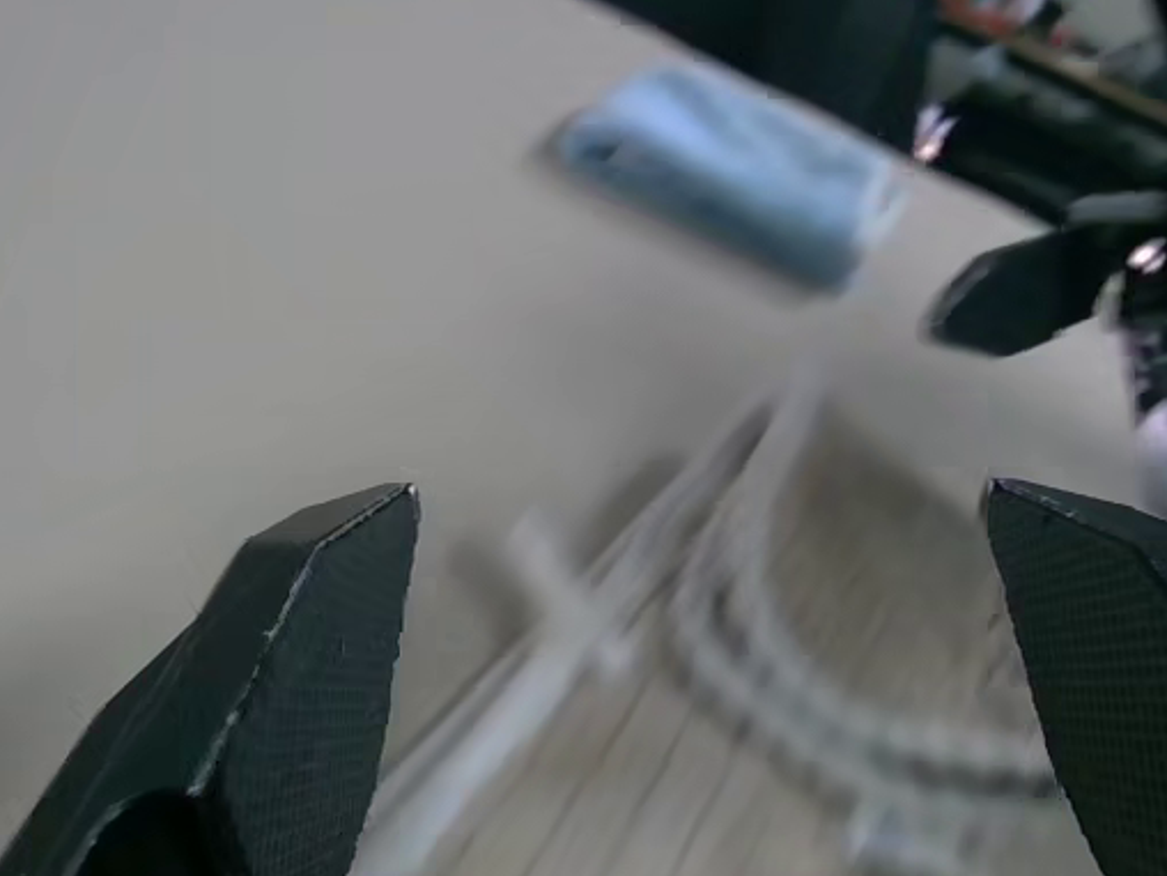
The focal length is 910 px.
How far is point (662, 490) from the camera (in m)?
0.260
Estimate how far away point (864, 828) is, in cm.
19.1
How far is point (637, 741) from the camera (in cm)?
18.9
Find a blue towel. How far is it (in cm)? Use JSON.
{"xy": [699, 148], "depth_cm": 43.2}
